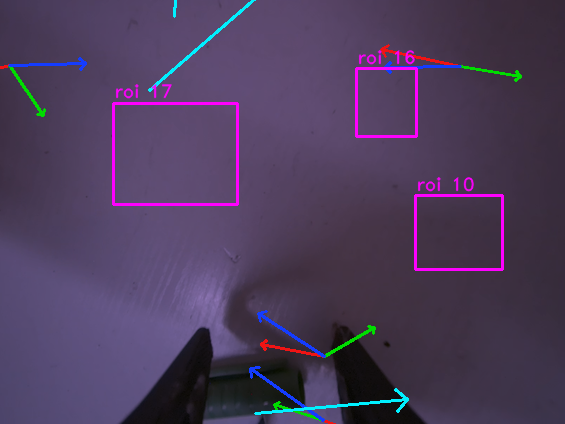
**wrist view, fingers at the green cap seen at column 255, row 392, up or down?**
down

